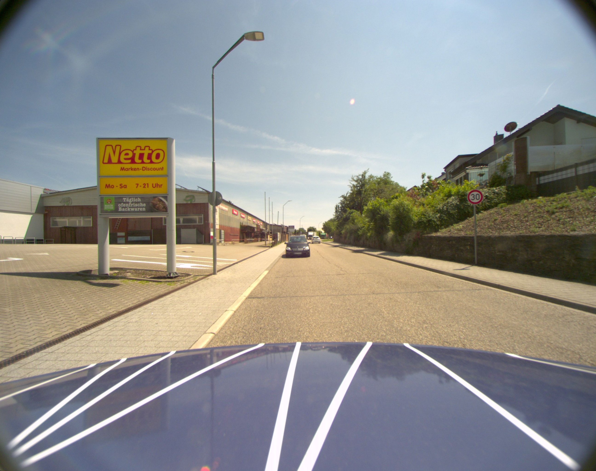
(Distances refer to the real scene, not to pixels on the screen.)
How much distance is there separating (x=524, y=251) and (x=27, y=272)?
1630cm

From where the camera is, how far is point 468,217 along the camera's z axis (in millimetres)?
12574

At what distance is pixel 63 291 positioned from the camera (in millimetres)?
5371

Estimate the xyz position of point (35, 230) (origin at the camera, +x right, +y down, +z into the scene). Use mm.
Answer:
(-31923, -846, 25344)

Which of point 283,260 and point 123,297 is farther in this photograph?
point 283,260

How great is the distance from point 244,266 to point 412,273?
7870mm

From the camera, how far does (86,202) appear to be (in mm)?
26310

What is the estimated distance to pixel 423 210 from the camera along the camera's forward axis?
13.2 meters

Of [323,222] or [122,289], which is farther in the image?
[323,222]

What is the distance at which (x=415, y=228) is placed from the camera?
13144mm

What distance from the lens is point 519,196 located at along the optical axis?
12344 millimetres

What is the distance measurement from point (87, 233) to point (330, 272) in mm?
33065

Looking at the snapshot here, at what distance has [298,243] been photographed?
16342mm

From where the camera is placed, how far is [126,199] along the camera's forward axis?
276 inches

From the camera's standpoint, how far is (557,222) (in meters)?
7.39

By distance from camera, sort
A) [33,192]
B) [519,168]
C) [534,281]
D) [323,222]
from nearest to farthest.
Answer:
[534,281] < [519,168] < [33,192] < [323,222]

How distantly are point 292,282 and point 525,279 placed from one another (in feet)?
23.7

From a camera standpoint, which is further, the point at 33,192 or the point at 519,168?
the point at 33,192

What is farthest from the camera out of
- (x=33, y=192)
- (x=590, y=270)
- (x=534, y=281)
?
(x=33, y=192)

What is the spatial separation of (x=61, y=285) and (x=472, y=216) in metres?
18.3

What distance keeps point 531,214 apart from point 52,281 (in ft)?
57.7

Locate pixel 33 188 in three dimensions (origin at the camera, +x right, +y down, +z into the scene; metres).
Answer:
(-31.97, -5.94, 25.21)

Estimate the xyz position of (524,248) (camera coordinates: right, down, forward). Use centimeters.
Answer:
(725, 33, 672)
